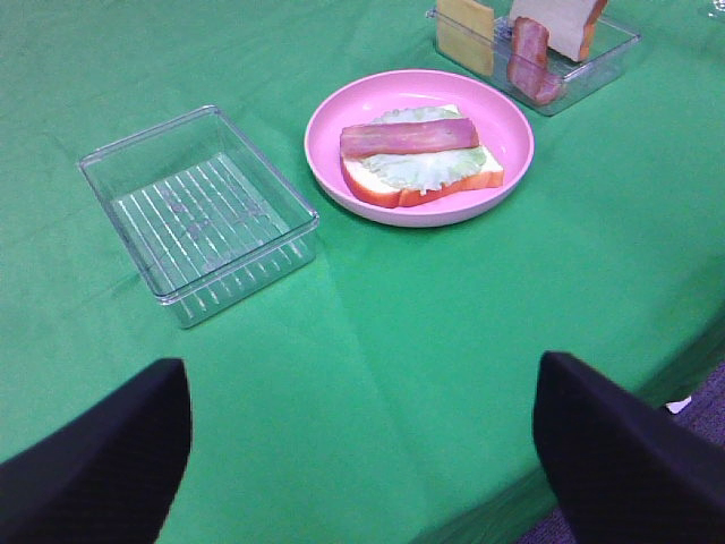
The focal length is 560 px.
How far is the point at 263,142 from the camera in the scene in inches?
22.28

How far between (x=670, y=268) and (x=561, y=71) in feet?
0.92

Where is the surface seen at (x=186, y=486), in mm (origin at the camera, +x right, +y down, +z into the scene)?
(-107, 148, 348)

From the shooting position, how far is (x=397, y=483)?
0.34 metres

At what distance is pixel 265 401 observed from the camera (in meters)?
0.38

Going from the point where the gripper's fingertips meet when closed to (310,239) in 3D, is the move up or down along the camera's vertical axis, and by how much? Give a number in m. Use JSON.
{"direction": "up", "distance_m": 0.038}

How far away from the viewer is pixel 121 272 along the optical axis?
461 mm

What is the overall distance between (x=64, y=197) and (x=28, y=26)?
0.37 meters

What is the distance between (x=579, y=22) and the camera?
60.8 centimetres

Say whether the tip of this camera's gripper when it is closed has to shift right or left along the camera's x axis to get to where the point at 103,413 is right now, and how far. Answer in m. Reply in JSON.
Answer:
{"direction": "left", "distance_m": 0.042}

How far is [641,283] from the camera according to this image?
0.44 metres

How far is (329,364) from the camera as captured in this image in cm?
40.0

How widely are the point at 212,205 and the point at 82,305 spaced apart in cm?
13.6

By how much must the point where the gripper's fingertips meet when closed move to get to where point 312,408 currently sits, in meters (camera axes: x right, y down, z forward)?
(-0.032, 0.077, 0.258)

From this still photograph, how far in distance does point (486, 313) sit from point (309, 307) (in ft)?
0.44

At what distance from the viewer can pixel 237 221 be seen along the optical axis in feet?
1.62

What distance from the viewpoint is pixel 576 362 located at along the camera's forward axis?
112mm

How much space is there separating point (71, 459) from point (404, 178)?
0.42 meters

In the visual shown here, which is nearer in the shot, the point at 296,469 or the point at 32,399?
the point at 296,469

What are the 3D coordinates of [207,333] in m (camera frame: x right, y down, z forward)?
(-0.114, 0.065, 0.420)

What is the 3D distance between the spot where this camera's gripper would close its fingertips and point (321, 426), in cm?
26.5

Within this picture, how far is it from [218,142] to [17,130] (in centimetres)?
22.7

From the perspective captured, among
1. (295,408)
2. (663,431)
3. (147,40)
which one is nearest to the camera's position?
(663,431)

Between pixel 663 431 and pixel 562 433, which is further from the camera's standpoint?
pixel 562 433

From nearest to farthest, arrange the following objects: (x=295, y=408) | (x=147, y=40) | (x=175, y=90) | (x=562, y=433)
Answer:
(x=562, y=433), (x=295, y=408), (x=175, y=90), (x=147, y=40)

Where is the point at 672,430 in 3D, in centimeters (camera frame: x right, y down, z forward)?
(4.8, 2.8, 8.7)

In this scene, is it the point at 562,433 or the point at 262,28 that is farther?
the point at 262,28
